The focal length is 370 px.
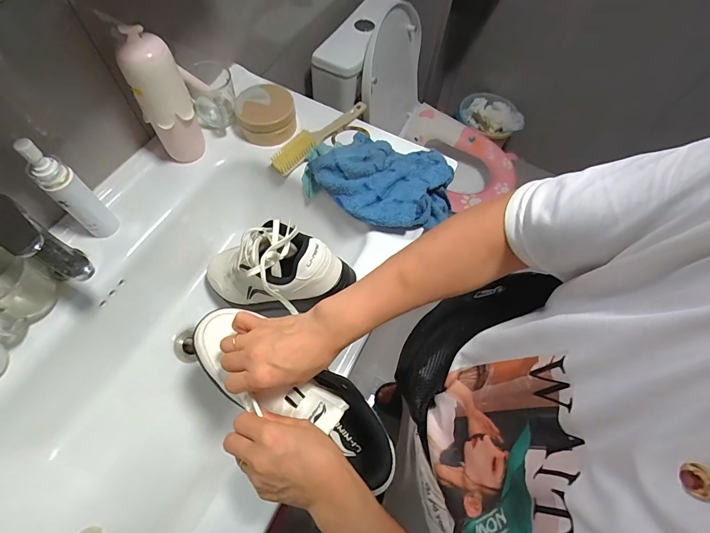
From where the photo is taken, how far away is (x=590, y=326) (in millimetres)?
234

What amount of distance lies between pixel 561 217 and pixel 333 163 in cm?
39.8

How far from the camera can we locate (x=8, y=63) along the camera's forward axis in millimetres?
679

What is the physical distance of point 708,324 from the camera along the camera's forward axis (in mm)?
177

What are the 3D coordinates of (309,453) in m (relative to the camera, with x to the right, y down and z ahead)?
(-0.040, 0.168, 0.330)

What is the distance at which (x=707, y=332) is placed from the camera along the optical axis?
0.578 ft

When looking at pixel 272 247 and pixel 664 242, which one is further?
pixel 272 247

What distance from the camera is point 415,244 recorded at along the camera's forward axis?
0.346 metres

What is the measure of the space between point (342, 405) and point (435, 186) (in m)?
0.374

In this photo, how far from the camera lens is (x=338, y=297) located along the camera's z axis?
14.33 inches

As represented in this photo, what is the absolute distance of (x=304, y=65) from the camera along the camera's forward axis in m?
1.044

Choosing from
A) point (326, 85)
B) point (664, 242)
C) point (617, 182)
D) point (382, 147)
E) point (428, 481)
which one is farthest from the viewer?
point (326, 85)

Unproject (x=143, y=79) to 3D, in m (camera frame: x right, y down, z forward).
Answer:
(-0.296, -0.263, 0.516)

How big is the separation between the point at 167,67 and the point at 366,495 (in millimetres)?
593

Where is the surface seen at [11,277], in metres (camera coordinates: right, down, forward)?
(-0.467, 0.015, 0.500)

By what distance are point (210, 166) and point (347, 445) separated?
520 mm

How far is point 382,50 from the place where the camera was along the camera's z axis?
1.205 metres

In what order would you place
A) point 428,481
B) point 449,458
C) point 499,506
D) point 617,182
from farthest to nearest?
point 428,481 → point 449,458 → point 499,506 → point 617,182

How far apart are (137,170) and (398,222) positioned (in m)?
0.468

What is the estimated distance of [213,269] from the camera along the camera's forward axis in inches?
24.91

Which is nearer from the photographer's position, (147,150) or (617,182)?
(617,182)

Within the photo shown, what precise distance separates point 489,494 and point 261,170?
58.6cm
